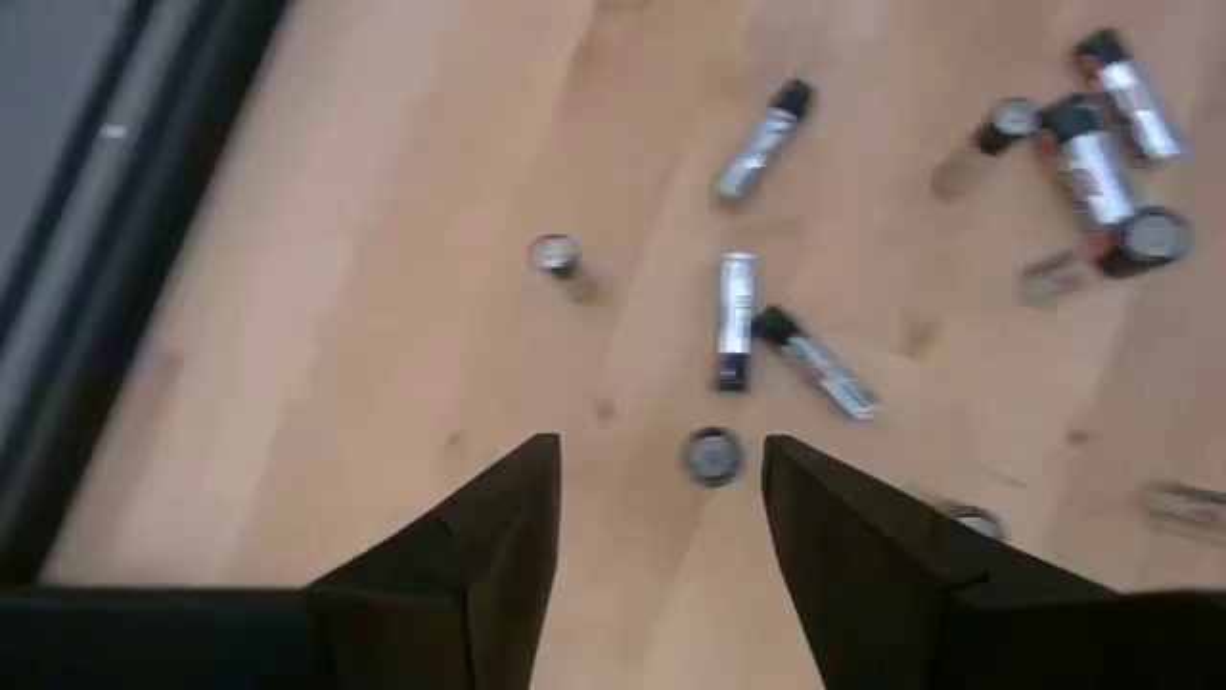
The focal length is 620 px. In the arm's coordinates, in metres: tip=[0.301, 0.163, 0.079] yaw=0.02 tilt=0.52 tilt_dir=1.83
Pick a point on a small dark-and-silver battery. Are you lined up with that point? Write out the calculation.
Small dark-and-silver battery: pixel (713, 459)
Where the gripper would land: (689, 454)
Error right in the picture ≈ 0.007 m
Error up in the picture ≈ 0.000 m
Picture right, in the arm's axes = (cos(yaw), sin(yaw)) = (cos(0.02), sin(0.02)) = (1.000, 0.020)
Picture up, in the arm's axes = (-sin(yaw), cos(yaw)) = (-0.020, 1.000)
Move = error right · picture right + error up · picture up = 0.007 · (1.000, 0.020) + 0.000 · (-0.020, 1.000) = (0.007, 0.000) m
New position = tip + move = (0.301, 0.163) + (0.007, 0.000) = (0.308, 0.163) m
Length of the move = √(0.007² + 0.000²) = 0.007 m
Lined up (within 0.02 m)? 0.007 < 0.02, so yes
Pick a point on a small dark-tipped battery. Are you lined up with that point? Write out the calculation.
Small dark-tipped battery: pixel (786, 114)
Where the gripper would land: (689, 454)
Error right in the picture ≈ 0.032 m
Error up in the picture ≈ 0.104 m
Picture right, in the arm's axes = (cos(yaw), sin(yaw)) = (cos(0.02), sin(0.02)) = (1.000, 0.020)
Picture up, in the arm's axes = (-sin(yaw), cos(yaw)) = (-0.020, 1.000)
Move = error right · picture right + error up · picture up = 0.032 · (1.000, 0.020) + 0.104 · (-0.020, 1.000) = (0.030, 0.105) m
New position = tip + move = (0.301, 0.163) + (0.030, 0.105) = (0.331, 0.268) m
Length of the move = √(0.030² + 0.105²) = 0.109 m
Lined up (within 0.02 m)? 0.109 ≥ 0.02, so no
